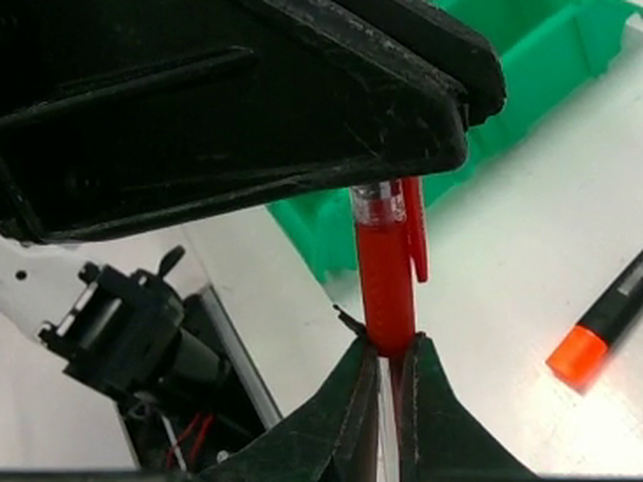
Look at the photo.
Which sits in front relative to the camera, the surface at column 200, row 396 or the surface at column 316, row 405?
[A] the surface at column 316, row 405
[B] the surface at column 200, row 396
[A]
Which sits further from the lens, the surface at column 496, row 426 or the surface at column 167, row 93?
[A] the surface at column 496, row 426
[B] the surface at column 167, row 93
[A]
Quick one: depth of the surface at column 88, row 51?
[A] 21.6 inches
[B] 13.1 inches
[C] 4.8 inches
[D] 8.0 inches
[C]
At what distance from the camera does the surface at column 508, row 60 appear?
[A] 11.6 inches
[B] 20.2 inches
[B]
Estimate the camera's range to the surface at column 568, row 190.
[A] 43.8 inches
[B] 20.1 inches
[B]
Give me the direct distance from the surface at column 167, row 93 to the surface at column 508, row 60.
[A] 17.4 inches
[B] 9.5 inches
[A]
